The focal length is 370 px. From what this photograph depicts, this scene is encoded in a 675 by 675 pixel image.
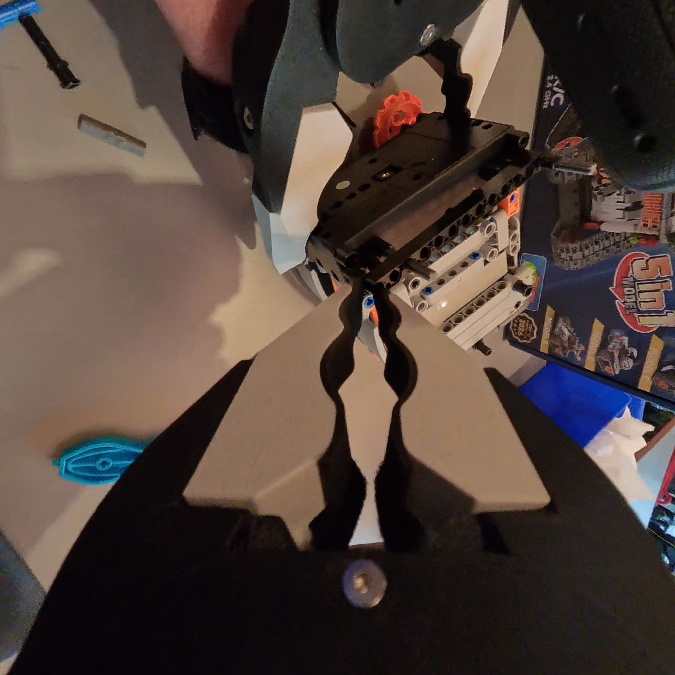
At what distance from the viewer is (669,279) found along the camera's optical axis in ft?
0.804

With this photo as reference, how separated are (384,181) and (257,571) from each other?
16.1cm

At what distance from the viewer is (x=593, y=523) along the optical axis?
5.8 centimetres

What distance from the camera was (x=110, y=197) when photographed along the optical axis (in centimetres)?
18.5

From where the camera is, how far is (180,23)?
10.1 centimetres

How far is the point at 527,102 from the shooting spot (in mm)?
291

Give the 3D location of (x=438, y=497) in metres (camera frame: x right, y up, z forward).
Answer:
(0.019, -0.029, 0.067)

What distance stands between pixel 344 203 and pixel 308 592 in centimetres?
15.3

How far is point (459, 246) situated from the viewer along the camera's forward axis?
0.174 m

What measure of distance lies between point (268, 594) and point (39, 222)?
0.194 meters

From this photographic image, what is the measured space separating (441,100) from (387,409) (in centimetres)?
24.6

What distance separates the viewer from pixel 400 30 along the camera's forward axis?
96mm

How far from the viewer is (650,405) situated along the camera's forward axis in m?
3.066

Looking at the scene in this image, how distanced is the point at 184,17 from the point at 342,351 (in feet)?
0.319

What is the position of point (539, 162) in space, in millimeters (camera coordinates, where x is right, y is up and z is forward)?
(90, 78, 154)

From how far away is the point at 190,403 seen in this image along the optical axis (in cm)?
24.0

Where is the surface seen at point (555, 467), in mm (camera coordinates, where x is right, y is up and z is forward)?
(41, -24, 66)

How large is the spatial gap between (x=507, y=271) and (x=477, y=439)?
0.519ft
